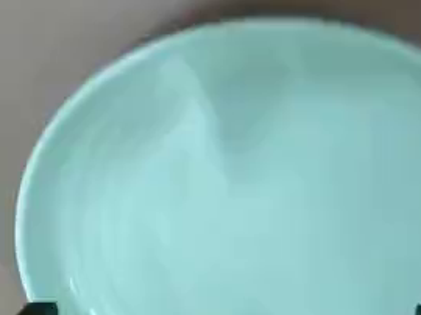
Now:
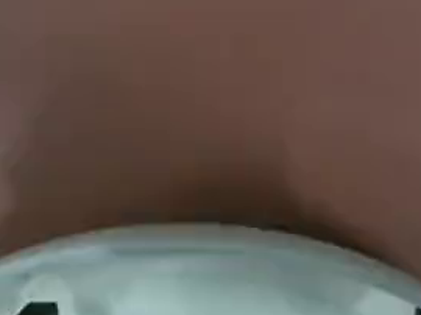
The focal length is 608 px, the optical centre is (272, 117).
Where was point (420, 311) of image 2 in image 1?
on the gripper
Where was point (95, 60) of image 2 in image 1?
out of view
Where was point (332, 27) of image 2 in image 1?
out of view
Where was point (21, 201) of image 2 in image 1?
out of view
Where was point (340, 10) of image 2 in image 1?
out of view
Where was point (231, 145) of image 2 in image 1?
out of view
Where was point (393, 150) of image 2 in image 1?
out of view
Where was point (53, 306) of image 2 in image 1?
on the gripper
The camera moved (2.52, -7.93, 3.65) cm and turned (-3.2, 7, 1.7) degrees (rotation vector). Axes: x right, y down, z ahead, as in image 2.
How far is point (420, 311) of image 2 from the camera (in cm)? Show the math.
Same point in image 1: it moves with the camera, so can't triangulate
Depth by eye ≈ 13.3 cm
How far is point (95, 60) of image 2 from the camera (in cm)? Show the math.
Same point in image 1: out of view, so can't triangulate
Depth by eye ≈ 13.0 cm
